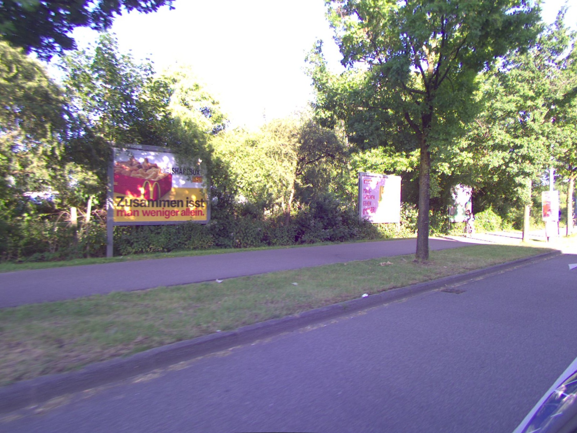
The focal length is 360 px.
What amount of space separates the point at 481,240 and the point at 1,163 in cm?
1991

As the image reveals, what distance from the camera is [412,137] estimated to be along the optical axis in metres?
10.3

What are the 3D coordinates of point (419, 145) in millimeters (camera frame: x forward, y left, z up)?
(10911, -3960, 2070)

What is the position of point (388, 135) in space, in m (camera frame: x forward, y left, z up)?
(10.92, -3.01, 2.37)

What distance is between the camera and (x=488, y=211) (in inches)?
1178

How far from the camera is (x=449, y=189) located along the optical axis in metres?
24.6

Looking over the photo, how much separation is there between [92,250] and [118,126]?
18.6 ft

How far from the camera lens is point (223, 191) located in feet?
46.6

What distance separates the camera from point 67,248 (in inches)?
448

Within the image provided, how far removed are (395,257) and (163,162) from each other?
8.91m

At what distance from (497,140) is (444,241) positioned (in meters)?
4.89

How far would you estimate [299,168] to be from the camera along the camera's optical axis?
16336 millimetres

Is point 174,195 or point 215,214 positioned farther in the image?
point 215,214

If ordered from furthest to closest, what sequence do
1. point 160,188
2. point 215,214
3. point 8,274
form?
1. point 215,214
2. point 160,188
3. point 8,274

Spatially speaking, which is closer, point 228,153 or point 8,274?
point 8,274

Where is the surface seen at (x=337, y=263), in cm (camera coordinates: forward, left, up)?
(957, -129, -121)

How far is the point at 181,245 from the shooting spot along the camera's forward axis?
13438 mm

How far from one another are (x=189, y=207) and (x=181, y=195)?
578 millimetres

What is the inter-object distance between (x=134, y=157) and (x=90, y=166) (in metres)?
1.89

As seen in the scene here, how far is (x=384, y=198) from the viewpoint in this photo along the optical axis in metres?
22.0

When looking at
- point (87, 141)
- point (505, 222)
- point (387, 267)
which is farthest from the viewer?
point (505, 222)

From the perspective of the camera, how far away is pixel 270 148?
585 inches

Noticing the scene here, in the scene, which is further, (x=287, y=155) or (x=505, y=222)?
(x=505, y=222)
